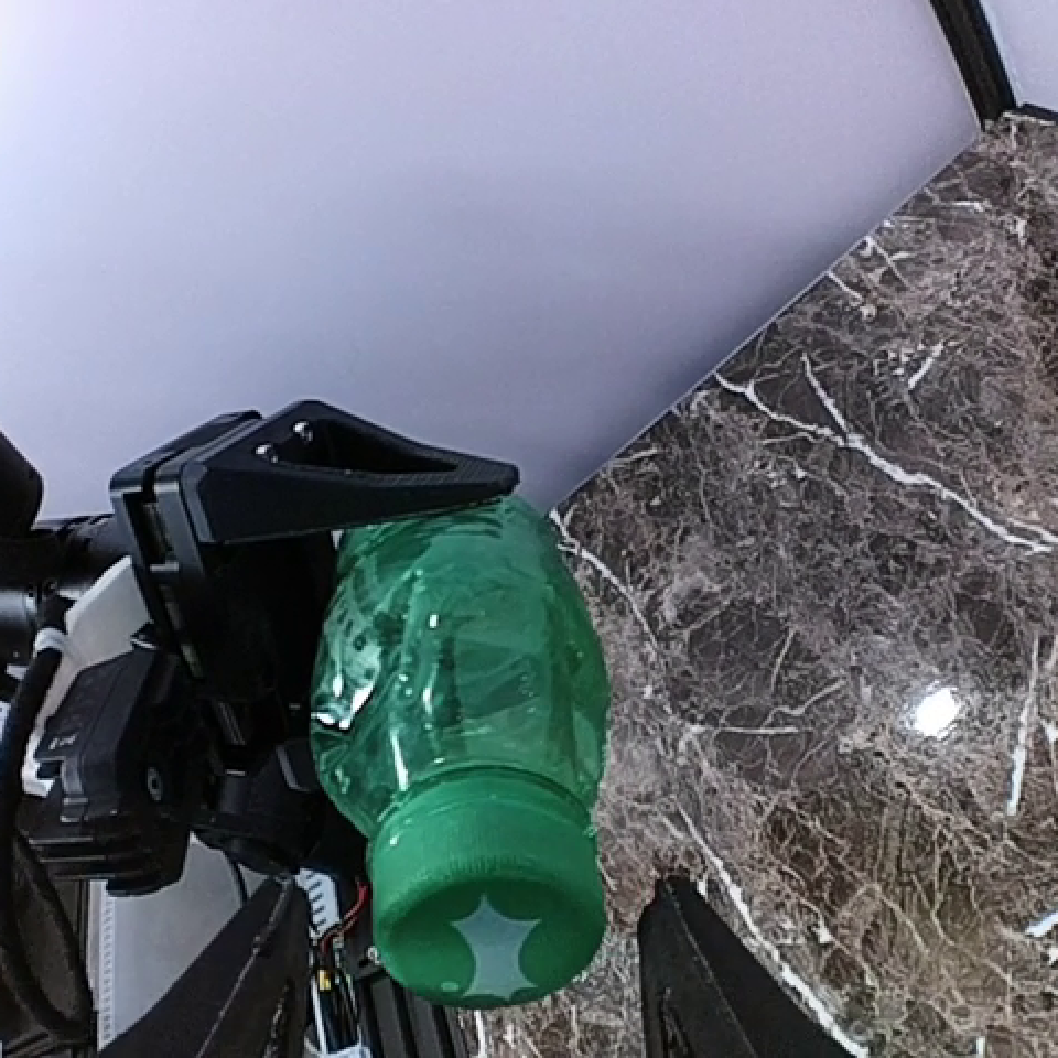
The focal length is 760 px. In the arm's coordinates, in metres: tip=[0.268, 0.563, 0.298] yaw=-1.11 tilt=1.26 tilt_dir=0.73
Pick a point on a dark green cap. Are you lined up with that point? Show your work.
Dark green cap: at (483, 865)
Spot straight below the gripper: (478, 914)
Offset right in the picture: about 0.013 m
Offset up in the picture: about 0.001 m
Picture right, in the arm's axes = (cos(yaw), sin(yaw)) = (cos(-1.11), sin(-1.11)) = (0.445, -0.896)
Picture up, in the arm's axes = (-sin(yaw), cos(yaw)) = (0.896, 0.445)
Move = offset right * picture right + offset up * picture up = 0.013 * (0.445, -0.896) + 0.001 * (0.896, 0.445) = (0.007, -0.011) m
Goal = tip + move = (0.268, 0.563) + (0.007, -0.011) = (0.275, 0.552) m
Distance to move = sqrt(0.007^2 + (-0.011)^2) = 0.013 m
Lined up (within 0.02 m)? 0.013 < 0.02, so yes
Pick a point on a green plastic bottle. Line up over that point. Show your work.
Green plastic bottle: at (459, 673)
Spot straight below the gripper: (478, 914)
Offset right in the picture: about -0.001 m
Offset up in the picture: about 0.037 m
Picture right, in the arm's axes = (cos(yaw), sin(yaw)) = (cos(-1.11), sin(-1.11)) = (0.445, -0.896)
Picture up, in the arm's axes = (-sin(yaw), cos(yaw)) = (0.896, 0.445)
Move = offset right * picture right + offset up * picture up = -0.001 * (0.445, -0.896) + 0.037 * (0.896, 0.445) = (0.033, 0.017) m
Goal = tip + move = (0.268, 0.563) + (0.033, 0.017) = (0.301, 0.580) m
Distance to move = sqrt(0.033^2 + 0.017^2) = 0.037 m
Lined up before the move (within 0.02 m)? 0.037 >= 0.02, so no
